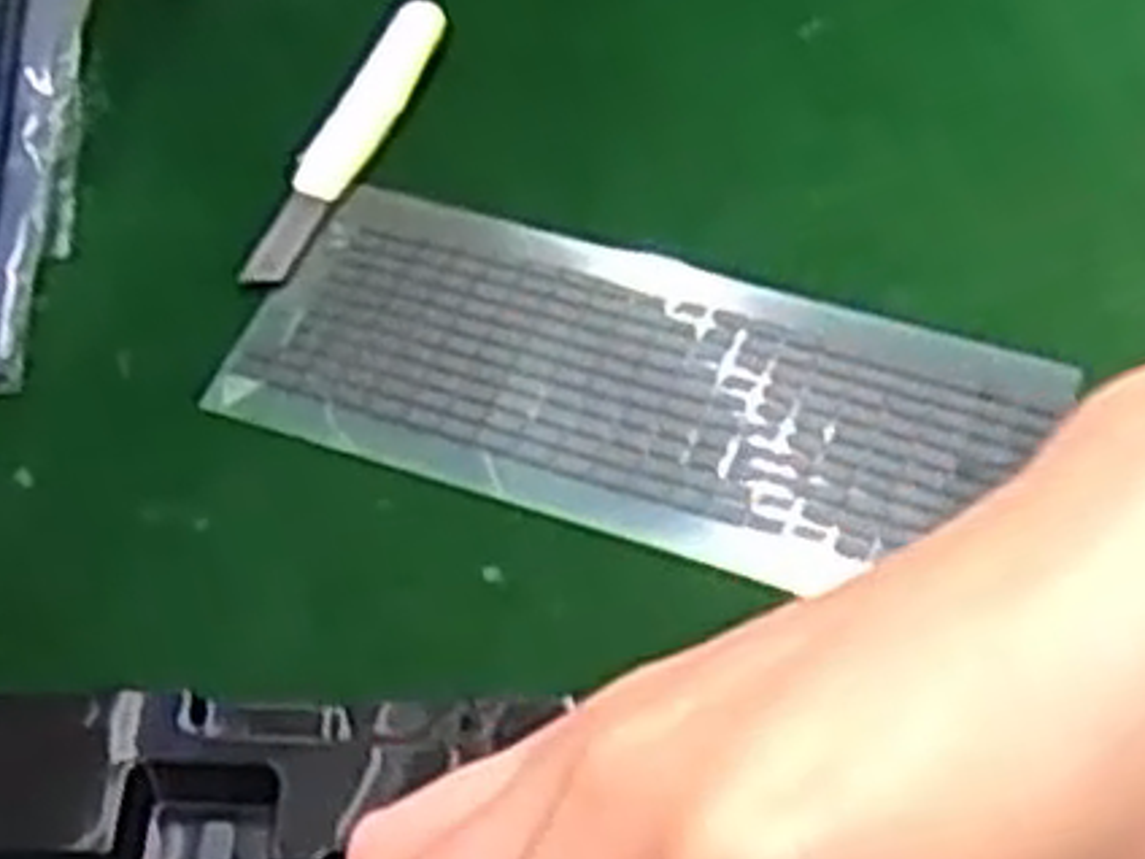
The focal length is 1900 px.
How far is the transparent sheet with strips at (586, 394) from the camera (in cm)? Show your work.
Edges: (264, 300), (985, 494)
Real size: about 15.5 cm
Size in pixels = sqrt((985 - 264)^2 + (494 - 300)^2) = 747 px
Depth = focal length * real size / size in pixels = 1900 * 15.5 / 747 = 39.4 cm
